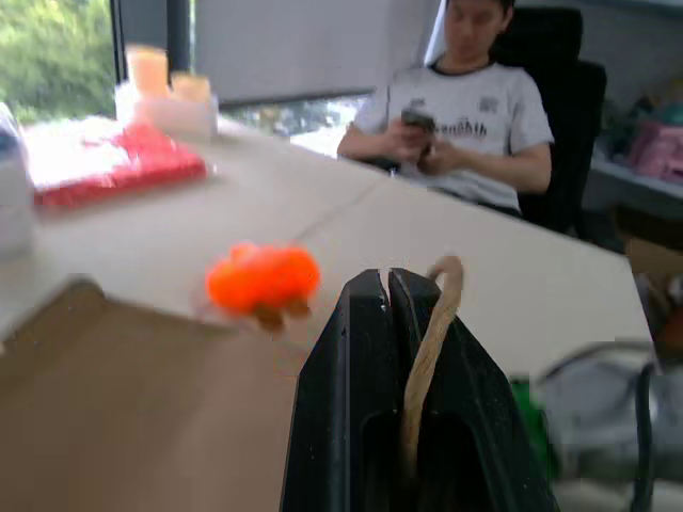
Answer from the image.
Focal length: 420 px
the spot at column 185, row 96 observed depth: 65.6cm.
the spot at column 541, row 161 z-depth: 102.7cm.
the spot at column 550, row 418 camera depth: 24.4cm.
